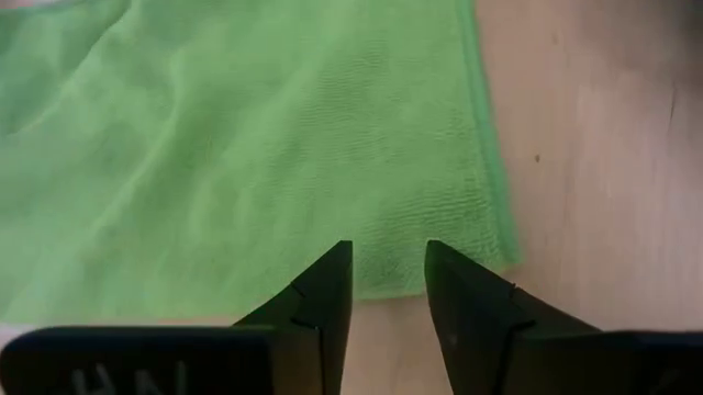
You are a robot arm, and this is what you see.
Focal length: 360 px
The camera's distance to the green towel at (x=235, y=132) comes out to 16 centimetres.
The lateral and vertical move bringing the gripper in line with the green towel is 6 centimetres to the left and 3 centimetres up.
